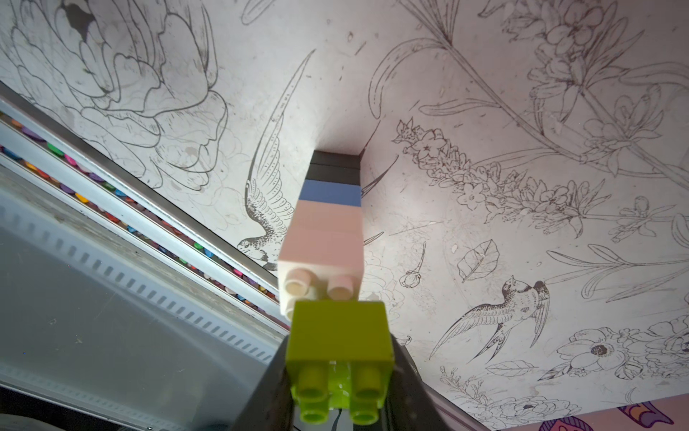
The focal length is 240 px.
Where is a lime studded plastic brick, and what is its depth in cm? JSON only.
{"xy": [341, 358], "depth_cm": 6.3}
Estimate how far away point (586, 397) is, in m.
0.334
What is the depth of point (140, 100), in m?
0.153
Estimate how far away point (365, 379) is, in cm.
6.3
